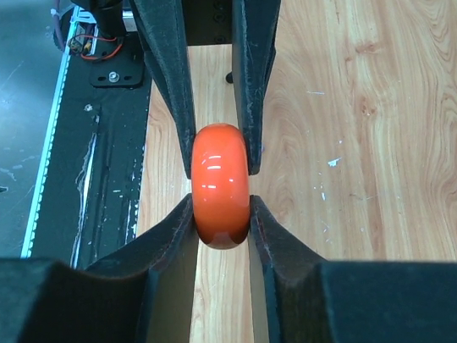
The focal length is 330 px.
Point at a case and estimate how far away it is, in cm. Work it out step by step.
Location: (220, 178)
Edge pixels: (215, 124), (224, 249)
Apparent size = √((224 - 215)² + (249 - 124)²) = 125 px
True size ≈ 4.7 cm
Distance from the camera = focal length × true size / apparent size = 330 × 4.7 / 125 = 12.4 cm
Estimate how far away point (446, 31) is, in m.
0.43
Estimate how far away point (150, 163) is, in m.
0.40
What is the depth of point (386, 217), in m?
0.36
